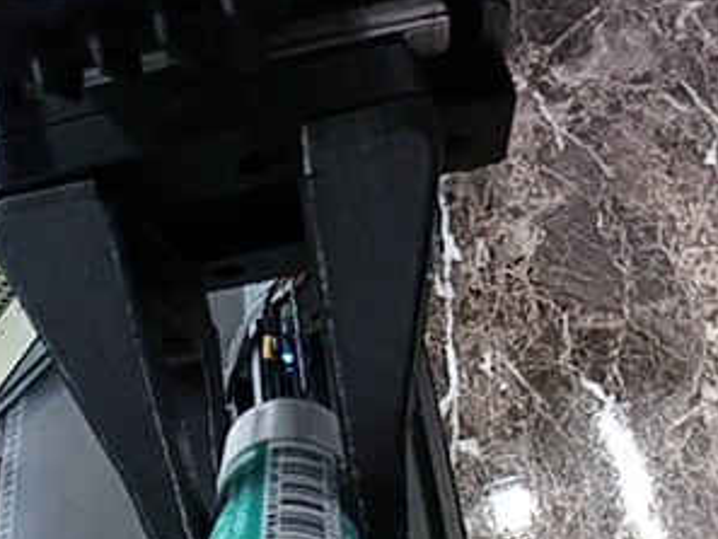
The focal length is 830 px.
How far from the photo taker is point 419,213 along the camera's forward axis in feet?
0.39

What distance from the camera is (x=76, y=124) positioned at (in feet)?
0.39

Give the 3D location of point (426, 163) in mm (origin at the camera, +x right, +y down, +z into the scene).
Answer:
(10, -15, 117)

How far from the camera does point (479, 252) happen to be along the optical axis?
0.43m

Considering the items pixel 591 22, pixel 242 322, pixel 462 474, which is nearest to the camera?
pixel 462 474

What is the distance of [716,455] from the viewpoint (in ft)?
0.97

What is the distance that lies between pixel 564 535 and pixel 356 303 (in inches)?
9.90

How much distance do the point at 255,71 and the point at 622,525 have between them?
0.862 feet

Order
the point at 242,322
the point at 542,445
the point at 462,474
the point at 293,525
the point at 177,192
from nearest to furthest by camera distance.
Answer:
the point at 293,525, the point at 177,192, the point at 542,445, the point at 462,474, the point at 242,322

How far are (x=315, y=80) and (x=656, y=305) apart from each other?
0.860 ft

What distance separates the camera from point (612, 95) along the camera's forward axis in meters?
0.40

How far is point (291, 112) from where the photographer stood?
0.12 m

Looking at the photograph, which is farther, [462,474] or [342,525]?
[462,474]

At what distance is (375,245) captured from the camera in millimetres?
117

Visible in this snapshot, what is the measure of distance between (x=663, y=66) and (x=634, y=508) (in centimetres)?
21.0

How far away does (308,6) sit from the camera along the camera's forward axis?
0.12 meters

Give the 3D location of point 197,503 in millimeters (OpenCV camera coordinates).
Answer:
(-24, 36, 121)

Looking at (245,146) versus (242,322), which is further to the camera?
(242,322)

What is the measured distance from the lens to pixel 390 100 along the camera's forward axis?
11.9cm

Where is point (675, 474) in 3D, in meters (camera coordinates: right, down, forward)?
(0.124, 0.082, 0.304)

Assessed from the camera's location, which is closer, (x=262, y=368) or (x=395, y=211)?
(x=395, y=211)

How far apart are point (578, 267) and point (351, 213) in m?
0.28
